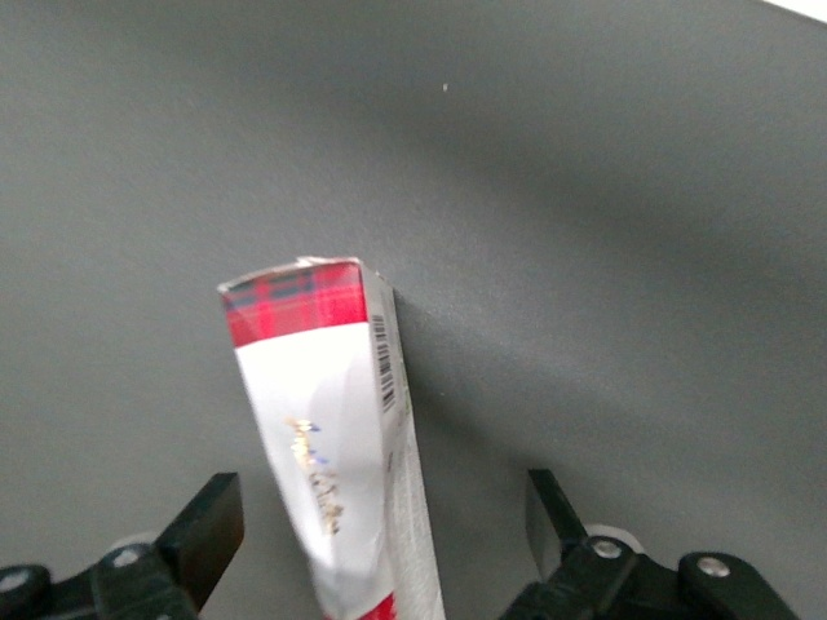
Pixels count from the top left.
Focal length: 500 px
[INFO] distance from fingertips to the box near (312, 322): 6 cm
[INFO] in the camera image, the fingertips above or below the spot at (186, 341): below
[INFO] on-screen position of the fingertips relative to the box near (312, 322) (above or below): below
